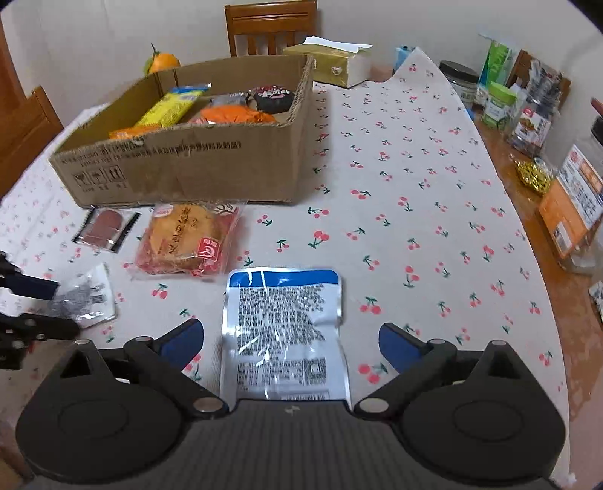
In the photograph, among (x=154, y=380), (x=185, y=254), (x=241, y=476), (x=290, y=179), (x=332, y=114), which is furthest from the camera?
(x=332, y=114)

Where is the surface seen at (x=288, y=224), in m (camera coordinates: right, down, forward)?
(-0.002, -0.027, 0.222)

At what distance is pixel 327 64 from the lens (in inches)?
14.68

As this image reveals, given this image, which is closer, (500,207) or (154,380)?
(154,380)

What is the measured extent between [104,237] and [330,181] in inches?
8.71

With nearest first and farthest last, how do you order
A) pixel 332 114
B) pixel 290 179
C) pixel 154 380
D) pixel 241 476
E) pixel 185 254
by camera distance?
pixel 241 476, pixel 154 380, pixel 185 254, pixel 290 179, pixel 332 114

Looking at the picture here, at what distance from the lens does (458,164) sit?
10.64 inches

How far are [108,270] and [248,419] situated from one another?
0.214m

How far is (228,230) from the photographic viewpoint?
20.0cm

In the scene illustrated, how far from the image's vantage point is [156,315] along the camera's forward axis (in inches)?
7.08

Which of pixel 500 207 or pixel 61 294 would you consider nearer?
pixel 61 294

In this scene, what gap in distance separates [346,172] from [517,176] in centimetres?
24.2

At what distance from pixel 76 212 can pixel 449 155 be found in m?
0.444

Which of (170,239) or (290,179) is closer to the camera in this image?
(170,239)

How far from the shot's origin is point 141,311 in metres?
0.181

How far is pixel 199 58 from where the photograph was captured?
1.033 meters

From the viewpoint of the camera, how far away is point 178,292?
19.0 cm

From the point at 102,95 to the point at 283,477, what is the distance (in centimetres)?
186.0

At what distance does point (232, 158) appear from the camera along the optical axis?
19.5 centimetres

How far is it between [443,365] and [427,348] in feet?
0.059

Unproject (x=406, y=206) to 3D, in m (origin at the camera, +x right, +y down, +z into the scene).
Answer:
(0.101, -0.046, 0.231)

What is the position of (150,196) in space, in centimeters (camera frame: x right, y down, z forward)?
(-13.0, -5.7, 23.2)

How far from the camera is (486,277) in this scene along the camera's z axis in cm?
18.5
